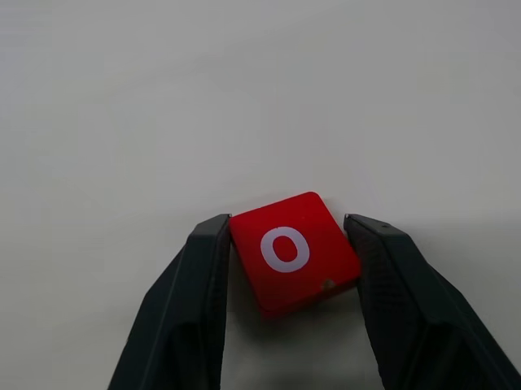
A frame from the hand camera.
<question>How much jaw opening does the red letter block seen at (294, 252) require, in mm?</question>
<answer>about 31 mm</answer>
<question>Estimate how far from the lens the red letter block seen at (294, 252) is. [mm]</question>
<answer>about 93 mm</answer>
